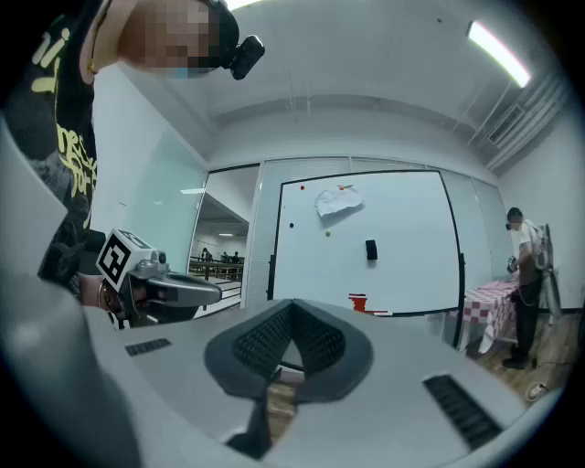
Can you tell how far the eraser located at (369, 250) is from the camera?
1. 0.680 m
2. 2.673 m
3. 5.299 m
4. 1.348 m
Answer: 1.
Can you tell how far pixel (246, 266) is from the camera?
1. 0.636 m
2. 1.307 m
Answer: 2.
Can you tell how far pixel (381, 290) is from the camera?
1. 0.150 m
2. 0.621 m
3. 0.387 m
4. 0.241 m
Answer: 2.
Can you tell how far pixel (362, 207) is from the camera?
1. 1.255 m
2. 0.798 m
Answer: 2.
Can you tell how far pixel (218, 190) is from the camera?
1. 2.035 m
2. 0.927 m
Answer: 1.
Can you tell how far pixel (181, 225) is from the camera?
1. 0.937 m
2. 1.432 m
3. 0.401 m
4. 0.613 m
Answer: 2.
